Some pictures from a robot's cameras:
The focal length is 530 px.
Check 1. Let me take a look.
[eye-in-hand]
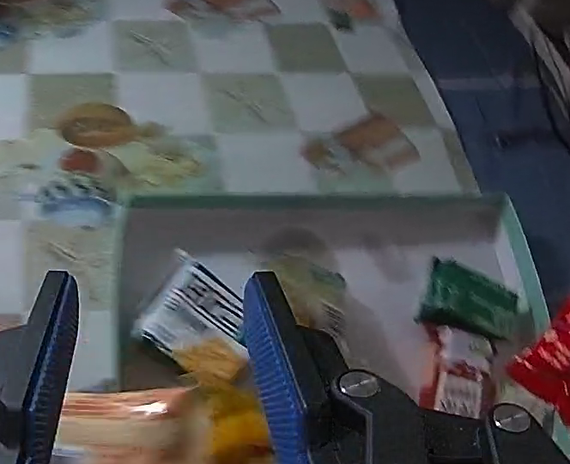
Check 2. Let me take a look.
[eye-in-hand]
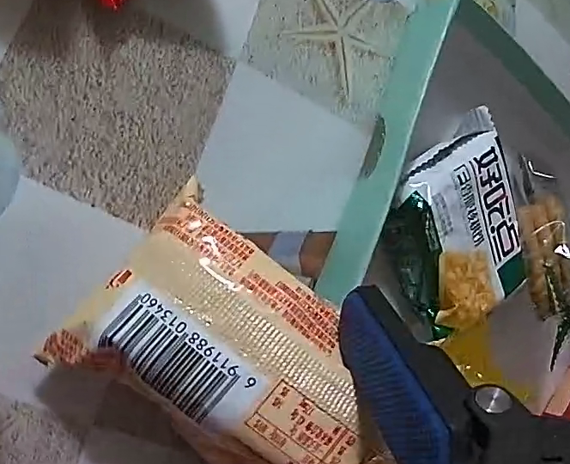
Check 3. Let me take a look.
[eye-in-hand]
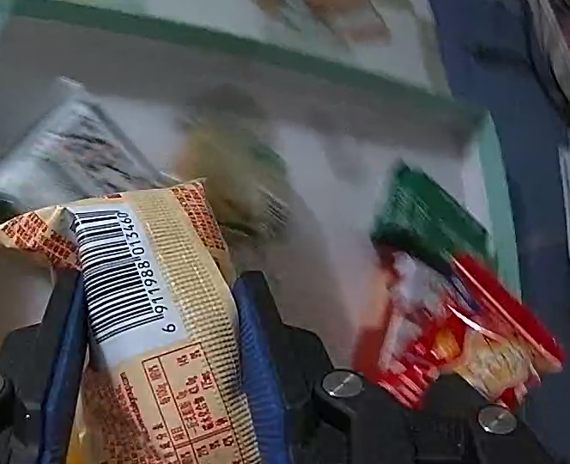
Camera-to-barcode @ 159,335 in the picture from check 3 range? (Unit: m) Roughly 0.105 meters from the viewpoint.
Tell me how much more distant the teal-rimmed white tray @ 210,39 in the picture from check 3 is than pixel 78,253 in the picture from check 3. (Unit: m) Approximately 0.112 meters.
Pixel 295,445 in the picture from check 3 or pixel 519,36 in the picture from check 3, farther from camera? It's pixel 519,36 in the picture from check 3.
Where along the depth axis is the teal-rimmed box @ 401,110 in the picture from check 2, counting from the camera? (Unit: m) Somewhere near 0.173 meters.
